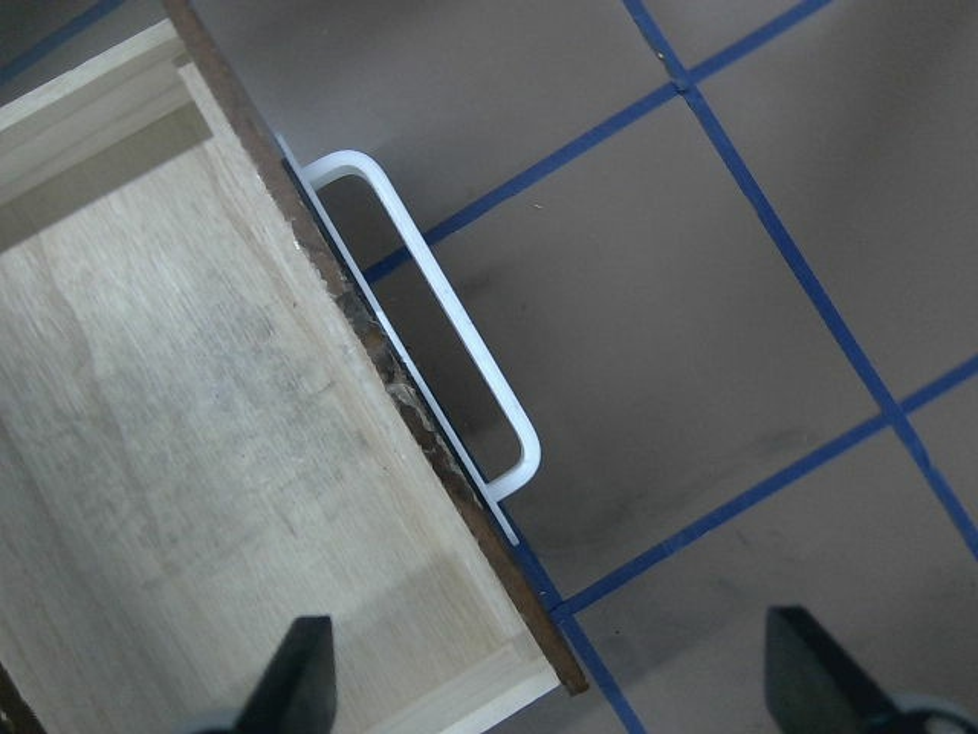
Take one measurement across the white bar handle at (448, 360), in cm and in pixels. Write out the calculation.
Real size ≈ 16.3 cm
Opposite edges: (328, 154), (522, 486)
Apparent size = √((522 - 328)² + (486 - 154)²) = 385 px
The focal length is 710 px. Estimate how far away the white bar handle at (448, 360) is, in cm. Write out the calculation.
Distance from the camera = focal length × real size / apparent size = 710 × 16.3 / 385 = 30.1 cm
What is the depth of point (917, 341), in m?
0.429
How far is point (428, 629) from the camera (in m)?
0.334
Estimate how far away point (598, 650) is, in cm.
44.3
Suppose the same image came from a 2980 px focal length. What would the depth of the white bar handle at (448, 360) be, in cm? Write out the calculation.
Distance from the camera = focal length × real size / apparent size = 2980 × 16.3 / 385 = 126.2 cm
